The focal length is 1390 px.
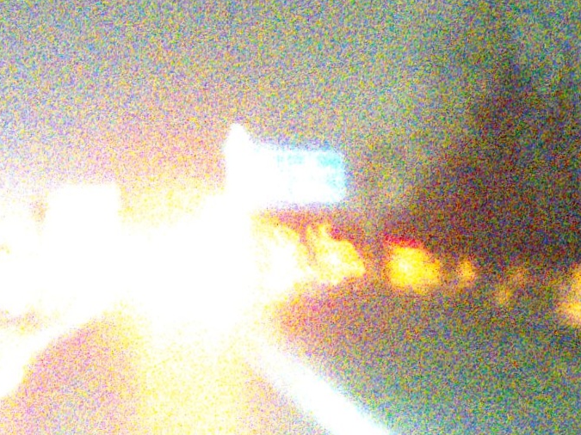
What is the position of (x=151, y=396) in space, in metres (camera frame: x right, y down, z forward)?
(-1.46, 1.80, 14.47)

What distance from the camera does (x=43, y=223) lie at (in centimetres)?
5768

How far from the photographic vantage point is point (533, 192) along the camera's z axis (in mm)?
45627

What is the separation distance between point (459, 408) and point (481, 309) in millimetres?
18530

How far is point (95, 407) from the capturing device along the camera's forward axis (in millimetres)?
13342

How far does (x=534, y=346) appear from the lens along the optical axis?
79.9 feet

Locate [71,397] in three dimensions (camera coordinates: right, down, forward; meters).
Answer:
(-2.30, 1.82, 14.51)

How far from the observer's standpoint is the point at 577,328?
25.2 m

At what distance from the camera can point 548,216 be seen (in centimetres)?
4553

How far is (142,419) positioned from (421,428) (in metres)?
2.55

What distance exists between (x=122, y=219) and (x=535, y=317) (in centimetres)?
3339

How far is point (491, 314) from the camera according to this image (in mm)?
32439

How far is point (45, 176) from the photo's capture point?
5756cm

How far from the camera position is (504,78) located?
46.2 meters

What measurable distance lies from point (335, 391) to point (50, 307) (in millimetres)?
12355

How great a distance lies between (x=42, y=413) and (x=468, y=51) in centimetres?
3525

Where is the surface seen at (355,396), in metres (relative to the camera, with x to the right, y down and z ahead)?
(0.69, 1.82, 14.83)
